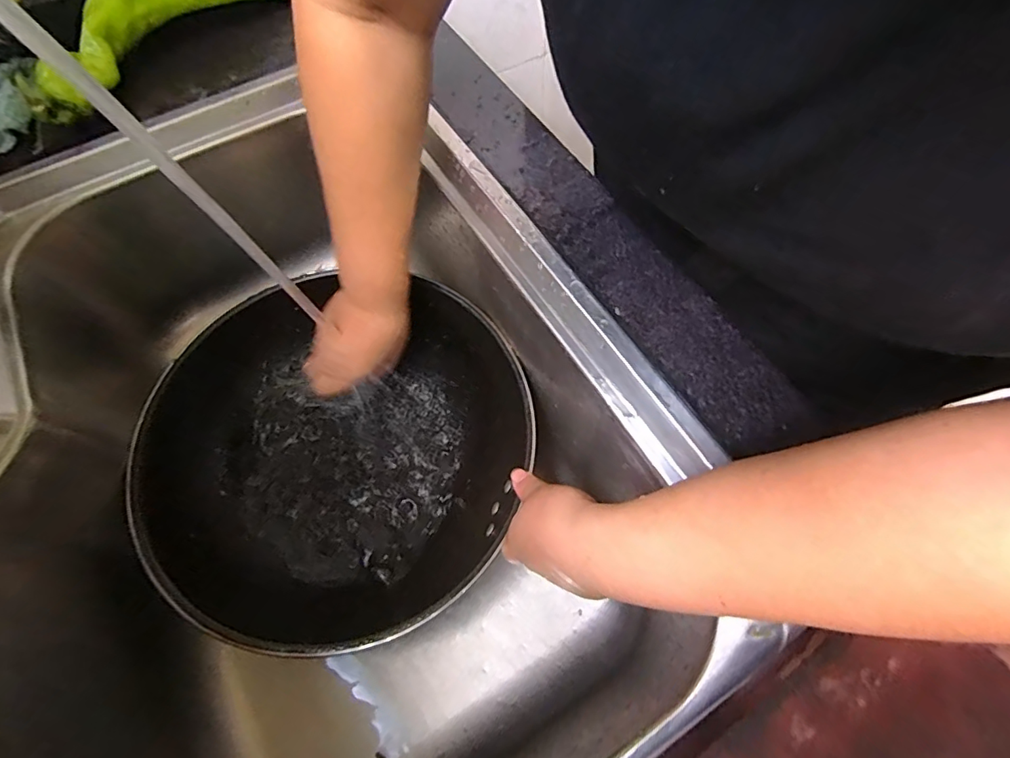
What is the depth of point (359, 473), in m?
0.394
